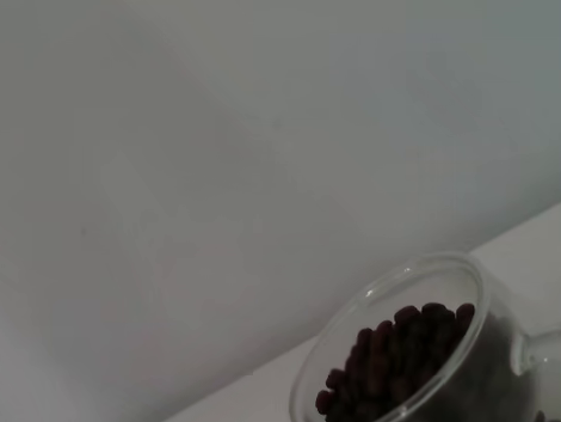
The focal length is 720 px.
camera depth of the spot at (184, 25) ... 39 centimetres
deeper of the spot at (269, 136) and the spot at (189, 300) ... the spot at (189, 300)
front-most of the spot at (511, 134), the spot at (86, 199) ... the spot at (511, 134)
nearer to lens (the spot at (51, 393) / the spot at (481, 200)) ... the spot at (481, 200)
